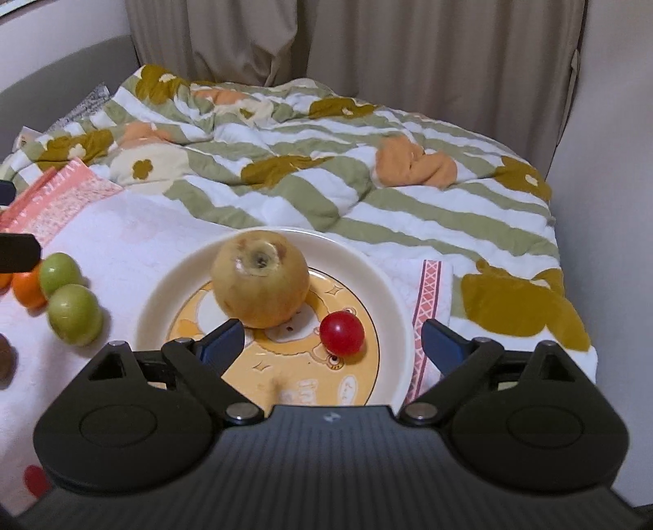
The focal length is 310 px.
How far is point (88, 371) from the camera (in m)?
0.062
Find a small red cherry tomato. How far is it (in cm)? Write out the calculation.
Pixel: (341, 330)
Endpoints: (319, 333), (364, 333)
Size in pixels = 364 - 319 = 45 px
Actual size: about 3.1 cm
Depth = focal length * actual size / size in pixels = 310 * 3.1 / 45 = 21.4 cm
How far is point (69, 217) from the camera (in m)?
0.317
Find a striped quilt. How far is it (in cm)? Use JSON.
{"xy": [307, 157], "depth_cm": 76.8}
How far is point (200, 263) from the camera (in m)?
0.242
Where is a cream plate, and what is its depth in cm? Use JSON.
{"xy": [284, 363], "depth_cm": 20.7}
